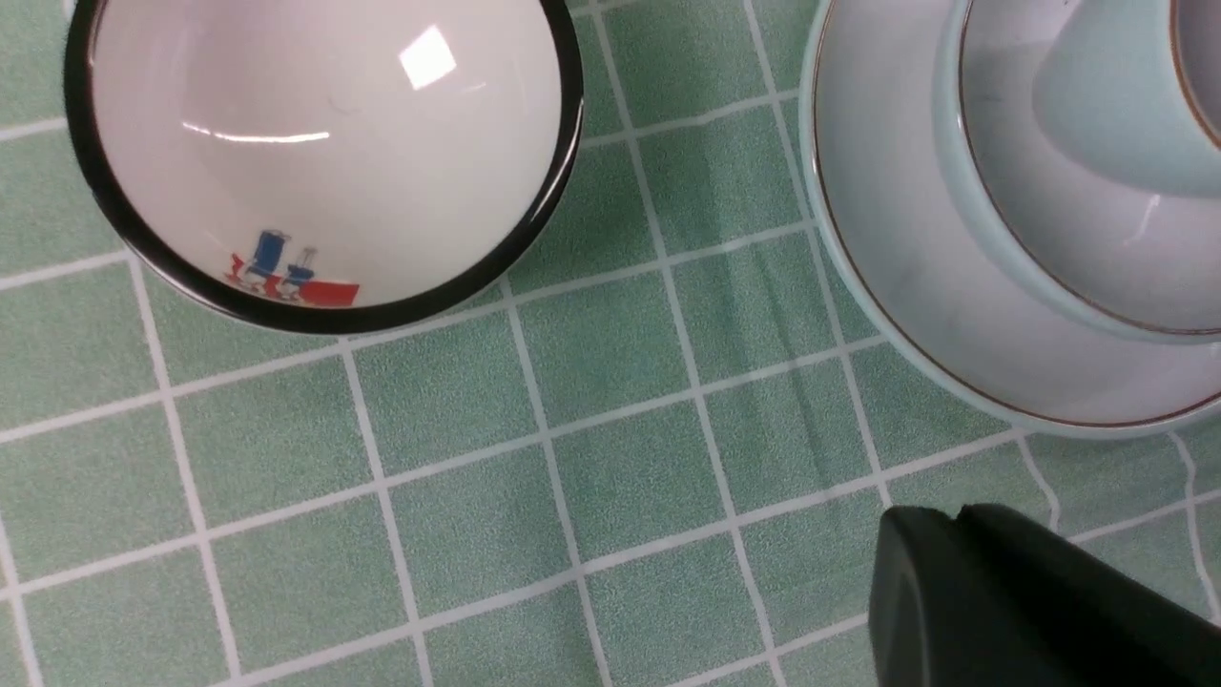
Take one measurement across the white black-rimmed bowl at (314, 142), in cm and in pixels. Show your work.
True span ≈ 10.6 cm
Edge pixels: (79, 167), (571, 167)
Span in the image = 571 - 79 = 492 px
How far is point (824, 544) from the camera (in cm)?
25.7
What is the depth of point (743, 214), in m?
0.261
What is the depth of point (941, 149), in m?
0.228
